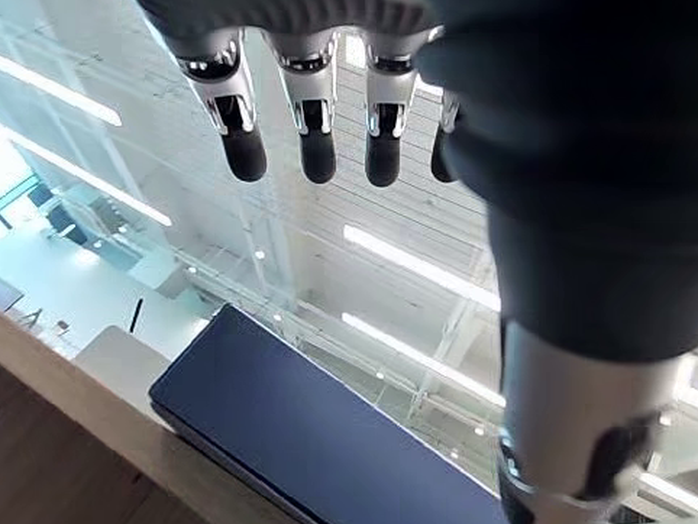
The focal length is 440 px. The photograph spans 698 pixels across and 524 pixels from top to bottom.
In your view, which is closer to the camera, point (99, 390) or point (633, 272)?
point (633, 272)

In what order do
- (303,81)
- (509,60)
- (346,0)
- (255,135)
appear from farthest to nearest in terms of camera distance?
(255,135), (303,81), (346,0), (509,60)

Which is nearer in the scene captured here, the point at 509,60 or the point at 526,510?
the point at 509,60

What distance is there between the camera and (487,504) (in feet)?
0.625

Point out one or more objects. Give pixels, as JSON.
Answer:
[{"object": "folder", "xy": [354, 465]}]

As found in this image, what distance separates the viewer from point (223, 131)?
169 mm

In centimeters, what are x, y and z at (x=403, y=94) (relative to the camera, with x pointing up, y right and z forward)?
(6.2, 2.0, 16.1)

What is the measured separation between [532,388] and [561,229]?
0.025m

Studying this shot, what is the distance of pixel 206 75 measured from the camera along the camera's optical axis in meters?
0.127

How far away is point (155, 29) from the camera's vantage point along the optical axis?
9.4 centimetres

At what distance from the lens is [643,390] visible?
5.4 centimetres

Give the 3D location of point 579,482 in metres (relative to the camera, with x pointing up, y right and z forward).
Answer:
(-0.032, 0.034, 0.064)

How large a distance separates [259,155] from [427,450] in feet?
0.491

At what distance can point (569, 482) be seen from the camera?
2.53 inches

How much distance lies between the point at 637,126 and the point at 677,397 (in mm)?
38

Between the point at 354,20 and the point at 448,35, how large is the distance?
31mm

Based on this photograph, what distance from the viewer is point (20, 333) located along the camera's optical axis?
7.99 inches

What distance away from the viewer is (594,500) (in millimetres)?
65
